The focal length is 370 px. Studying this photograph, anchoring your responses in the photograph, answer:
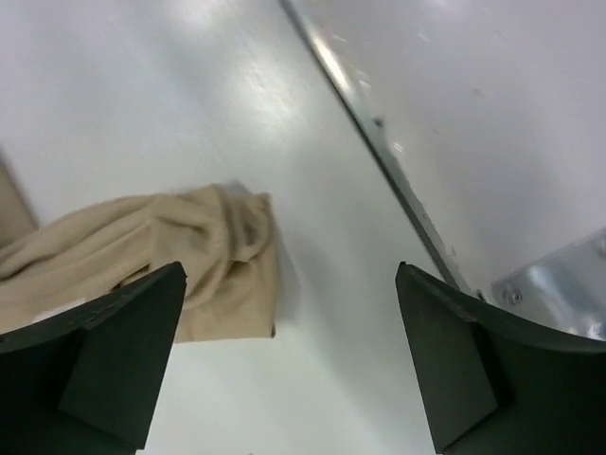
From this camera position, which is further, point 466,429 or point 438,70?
point 438,70

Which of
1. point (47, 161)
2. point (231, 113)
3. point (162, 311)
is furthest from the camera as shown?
point (47, 161)

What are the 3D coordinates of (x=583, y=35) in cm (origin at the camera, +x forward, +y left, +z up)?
(19.3, -14.6, 10.1)

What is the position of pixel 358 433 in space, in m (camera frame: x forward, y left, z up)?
(0.292, -0.041, -0.163)

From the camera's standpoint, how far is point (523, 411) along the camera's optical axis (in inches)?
2.60

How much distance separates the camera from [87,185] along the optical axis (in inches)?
10.36

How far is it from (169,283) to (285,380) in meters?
0.182

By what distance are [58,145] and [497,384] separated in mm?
295

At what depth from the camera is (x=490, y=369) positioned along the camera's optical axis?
0.077 metres

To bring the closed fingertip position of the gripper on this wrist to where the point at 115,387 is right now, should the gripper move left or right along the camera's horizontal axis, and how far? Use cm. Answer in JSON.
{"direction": "left", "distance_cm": 4.4}

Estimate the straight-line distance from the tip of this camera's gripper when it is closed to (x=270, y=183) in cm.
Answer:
10.8

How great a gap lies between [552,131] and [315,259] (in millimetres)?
160

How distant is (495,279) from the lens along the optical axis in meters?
0.236

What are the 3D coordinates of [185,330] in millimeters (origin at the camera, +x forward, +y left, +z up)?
(261, 86, -72)

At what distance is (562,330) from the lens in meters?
0.224

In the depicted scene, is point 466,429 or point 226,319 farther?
point 226,319

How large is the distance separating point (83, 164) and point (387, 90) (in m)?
0.212

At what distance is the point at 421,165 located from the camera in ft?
0.732

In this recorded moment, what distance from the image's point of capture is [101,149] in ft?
0.833

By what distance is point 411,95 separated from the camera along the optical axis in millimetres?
213

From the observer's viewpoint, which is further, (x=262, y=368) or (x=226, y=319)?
(x=262, y=368)

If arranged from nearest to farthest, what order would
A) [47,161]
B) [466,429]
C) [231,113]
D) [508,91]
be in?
[466,429]
[508,91]
[231,113]
[47,161]

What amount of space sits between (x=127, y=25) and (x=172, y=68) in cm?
3.8

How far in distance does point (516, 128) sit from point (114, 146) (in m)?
0.255

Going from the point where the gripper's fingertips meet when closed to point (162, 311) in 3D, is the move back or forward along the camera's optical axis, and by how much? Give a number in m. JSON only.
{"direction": "back", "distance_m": 0.020}

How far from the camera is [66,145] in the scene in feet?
0.842

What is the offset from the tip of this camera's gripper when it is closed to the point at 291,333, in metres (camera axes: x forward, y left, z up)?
(0.125, 0.005, -0.059)
